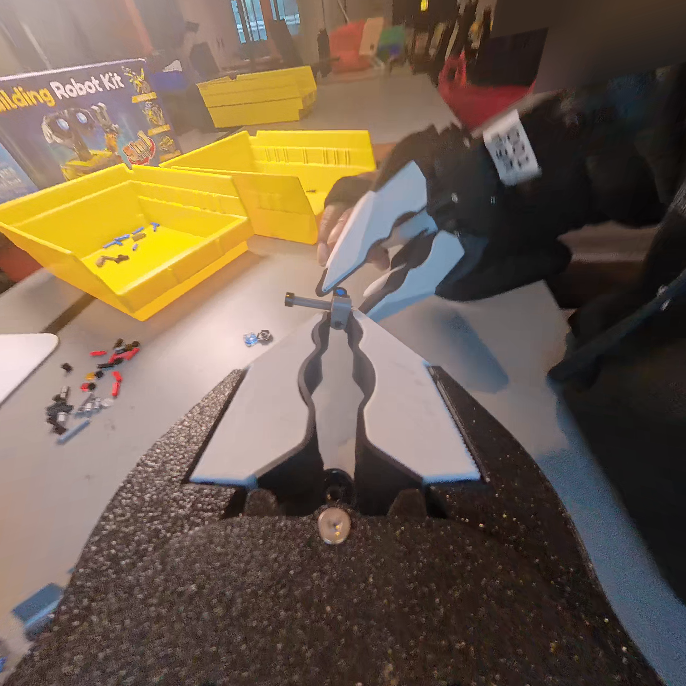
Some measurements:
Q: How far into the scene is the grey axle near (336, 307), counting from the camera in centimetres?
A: 13.4 cm
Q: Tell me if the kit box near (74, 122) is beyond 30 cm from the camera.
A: yes
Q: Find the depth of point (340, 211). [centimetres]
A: 19.3 cm
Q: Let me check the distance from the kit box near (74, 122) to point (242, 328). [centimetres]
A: 46.5 cm
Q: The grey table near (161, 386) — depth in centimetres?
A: 28.4 cm
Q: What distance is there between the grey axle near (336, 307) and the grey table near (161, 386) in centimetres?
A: 23.9 cm
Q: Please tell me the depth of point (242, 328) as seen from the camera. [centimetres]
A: 33.1 cm
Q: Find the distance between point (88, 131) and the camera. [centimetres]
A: 46.8 cm
